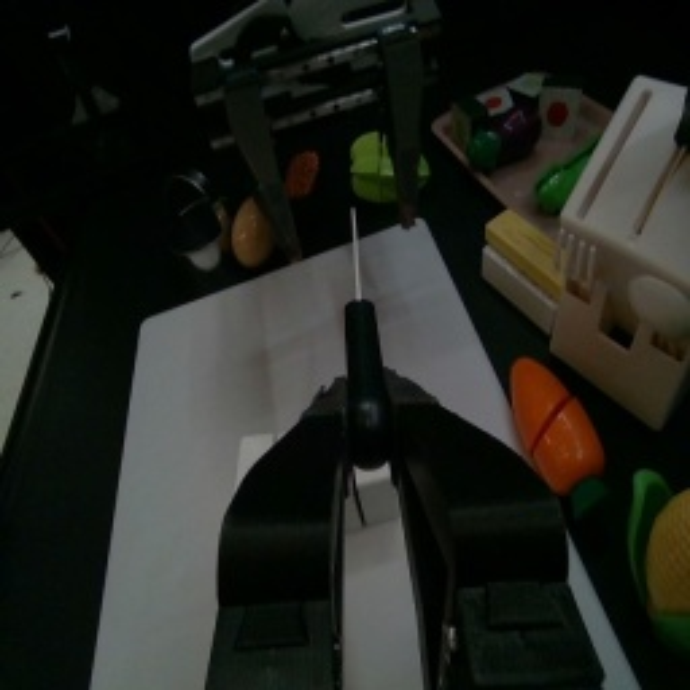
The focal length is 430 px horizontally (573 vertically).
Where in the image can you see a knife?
(357,257)

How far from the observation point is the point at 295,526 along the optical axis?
0.243ft

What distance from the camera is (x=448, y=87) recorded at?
1.656 feet

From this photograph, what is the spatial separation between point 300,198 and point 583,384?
0.853ft

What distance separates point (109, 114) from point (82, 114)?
41mm

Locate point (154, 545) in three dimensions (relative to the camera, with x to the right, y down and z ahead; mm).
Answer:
(-123, 98, 271)

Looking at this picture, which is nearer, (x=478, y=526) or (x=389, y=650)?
(x=478, y=526)

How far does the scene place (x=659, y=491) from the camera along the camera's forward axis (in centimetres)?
18.6

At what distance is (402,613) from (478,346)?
0.145 m

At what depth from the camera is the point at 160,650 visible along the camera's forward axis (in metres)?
0.236

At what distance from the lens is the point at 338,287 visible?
0.359 meters

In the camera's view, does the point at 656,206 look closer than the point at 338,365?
Yes

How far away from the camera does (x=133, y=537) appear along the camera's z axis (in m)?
0.277

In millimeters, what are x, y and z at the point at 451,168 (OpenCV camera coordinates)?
(104, -129, 417)

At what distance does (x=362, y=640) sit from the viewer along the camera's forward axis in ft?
0.719

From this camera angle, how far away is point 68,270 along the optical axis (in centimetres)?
46.2

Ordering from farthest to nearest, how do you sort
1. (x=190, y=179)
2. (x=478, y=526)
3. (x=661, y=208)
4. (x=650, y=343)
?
(x=190, y=179) > (x=650, y=343) > (x=661, y=208) > (x=478, y=526)

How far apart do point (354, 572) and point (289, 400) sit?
4.27 inches
